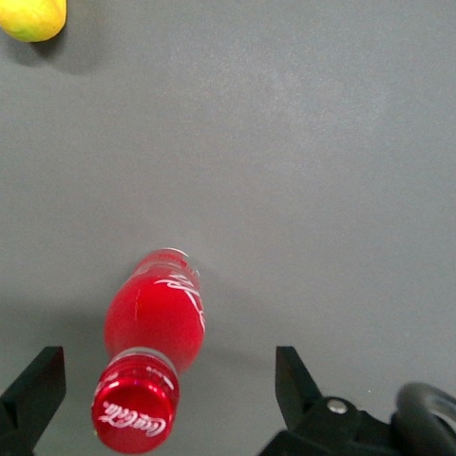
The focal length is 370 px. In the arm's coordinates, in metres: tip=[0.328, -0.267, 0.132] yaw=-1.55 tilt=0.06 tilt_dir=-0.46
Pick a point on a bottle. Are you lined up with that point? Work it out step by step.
Bottle: pixel (156, 323)
Spot straight below the gripper: (165, 354)
Gap right in the image: about -0.004 m
Gap up in the image: about 0.017 m
Image right, in the arm's axes = (cos(yaw), sin(yaw)) = (cos(-1.55), sin(-1.55)) = (0.021, -1.000)
Image up, in the arm's axes = (-sin(yaw), cos(yaw)) = (1.000, 0.021)
Move = gap right * image right + gap up * image up = -0.004 * (0.021, -1.000) + 0.017 * (1.000, 0.021) = (0.017, 0.004) m
Target = tip + move = (0.328, -0.267) + (0.017, 0.004) = (0.345, -0.263) m
Length of the move = sqrt(0.017^2 + 0.004^2) = 0.017 m
Lined up (within 0.02 m)? 0.017 < 0.02, so yes
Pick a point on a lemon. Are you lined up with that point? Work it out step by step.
Lemon: pixel (28, 21)
Spot straight below the gripper: (165, 354)
Gap right in the image: about -0.090 m
Gap up in the image: about 0.185 m
Image right, in the arm's axes = (cos(yaw), sin(yaw)) = (cos(-1.55), sin(-1.55)) = (0.021, -1.000)
Image up, in the arm's axes = (-sin(yaw), cos(yaw)) = (1.000, 0.021)
Move = gap right * image right + gap up * image up = -0.090 * (0.021, -1.000) + 0.185 * (1.000, 0.021) = (0.183, 0.094) m
Target = tip + move = (0.328, -0.267) + (0.183, 0.094) = (0.511, -0.173) m
Length of the move = sqrt(0.183^2 + 0.094^2) = 0.206 m
Lined up (within 0.02 m)? 0.206 >= 0.02, so no
